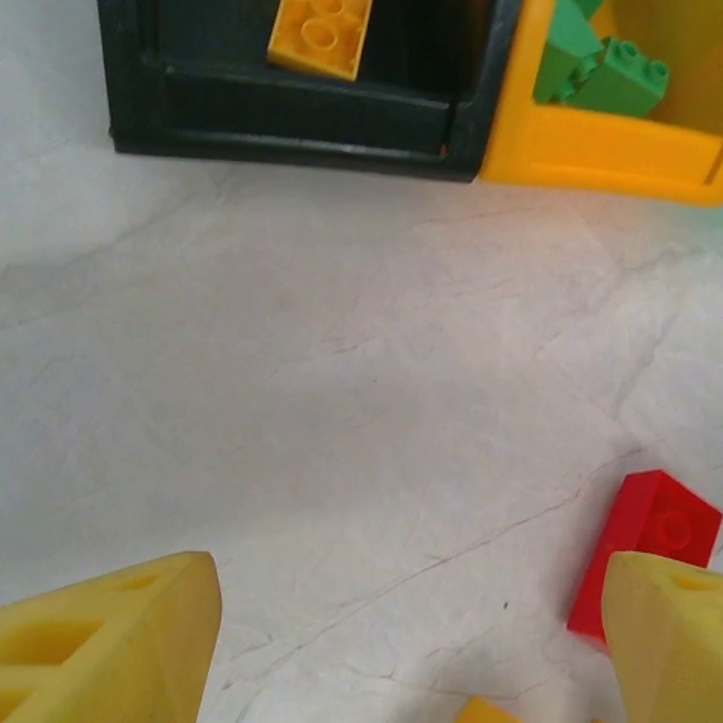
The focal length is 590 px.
1. The black container at (196, 91) would end up on which side, left or right, if the picture were turned through 180°?
Right.
2. If one arm comes in from the left edge of the photo and another from the right, which arm is nearer to the black container at (196, 91), left or right?
Left.
3. Which way must the camera pan, right or left, for the green lego at (628, 83) to leave the frame without ever passing the middle?
Left.
